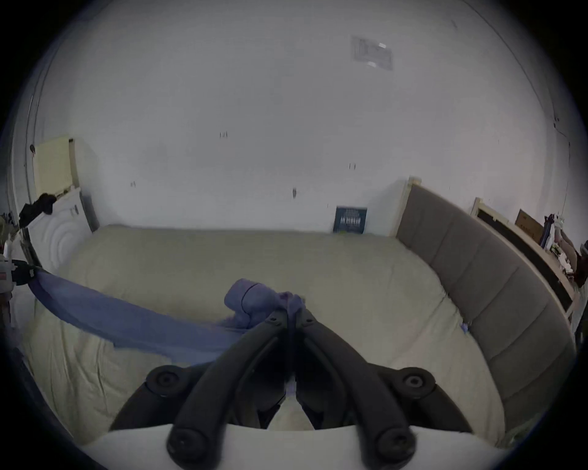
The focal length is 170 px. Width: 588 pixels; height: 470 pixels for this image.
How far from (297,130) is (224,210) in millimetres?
526

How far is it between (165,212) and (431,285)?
4.347ft

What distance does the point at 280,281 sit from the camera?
1.815 ft

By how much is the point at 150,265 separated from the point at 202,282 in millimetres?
286

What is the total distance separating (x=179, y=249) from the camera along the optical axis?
65.7 cm

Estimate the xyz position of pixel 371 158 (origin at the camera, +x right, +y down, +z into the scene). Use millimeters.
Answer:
(378, -377, 746)

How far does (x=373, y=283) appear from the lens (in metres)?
0.55

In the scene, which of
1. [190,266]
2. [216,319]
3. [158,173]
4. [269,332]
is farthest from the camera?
[158,173]

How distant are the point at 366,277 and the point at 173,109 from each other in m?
1.13

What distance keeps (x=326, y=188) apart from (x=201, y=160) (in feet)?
2.05

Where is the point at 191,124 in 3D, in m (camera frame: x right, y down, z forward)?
(-0.480, -0.520, 0.618)

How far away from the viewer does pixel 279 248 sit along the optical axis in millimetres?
722

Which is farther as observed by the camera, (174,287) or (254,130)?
(254,130)

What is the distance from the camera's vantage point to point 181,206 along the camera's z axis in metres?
0.81

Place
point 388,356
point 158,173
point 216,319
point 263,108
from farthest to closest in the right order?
point 158,173, point 263,108, point 216,319, point 388,356

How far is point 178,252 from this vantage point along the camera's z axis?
2.100 ft

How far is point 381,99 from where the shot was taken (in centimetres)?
59.2

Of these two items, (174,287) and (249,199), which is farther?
(249,199)

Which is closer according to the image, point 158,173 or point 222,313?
point 222,313

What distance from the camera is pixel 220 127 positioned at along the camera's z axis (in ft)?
2.11

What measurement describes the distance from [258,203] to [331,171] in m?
0.39

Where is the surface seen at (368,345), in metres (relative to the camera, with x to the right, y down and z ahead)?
(0.186, 0.274, 0.353)

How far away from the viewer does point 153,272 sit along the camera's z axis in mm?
512
